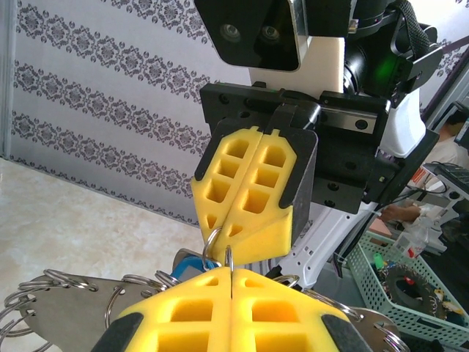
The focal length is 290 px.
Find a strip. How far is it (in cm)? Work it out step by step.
Pixel: (89, 149)
Edge pixels: (98, 165), (105, 145)
Span in the image = sqrt((105 - 98)**2 + (165 - 145)**2) = 21 px
Physical span ~ 6.2 cm
Distance = focal length * physical span / span in the image = 290 * 6.2 / 21 = 85.6 cm
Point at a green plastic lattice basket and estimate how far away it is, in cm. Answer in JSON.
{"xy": [418, 324], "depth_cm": 69.2}
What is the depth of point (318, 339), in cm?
5.6
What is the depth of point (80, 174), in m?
0.827
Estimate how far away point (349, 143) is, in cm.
15.6
